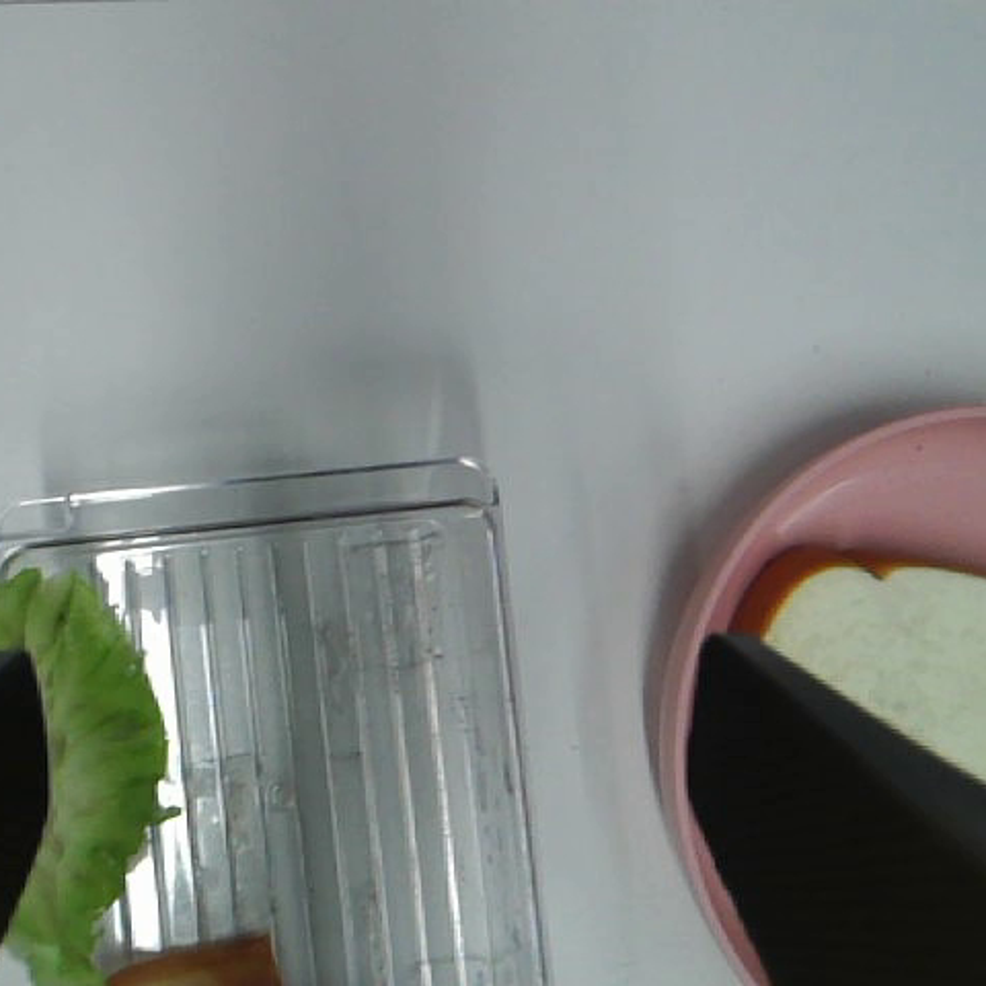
Prompt: From the wrist camera's view, if the gripper slides right, is it moving away from or toward the lettuce? Return JSON.
Response: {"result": "away from"}

Prompt: Which edge of the photo, right or left, is the lettuce farther from? Return JSON.
Response: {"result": "right"}

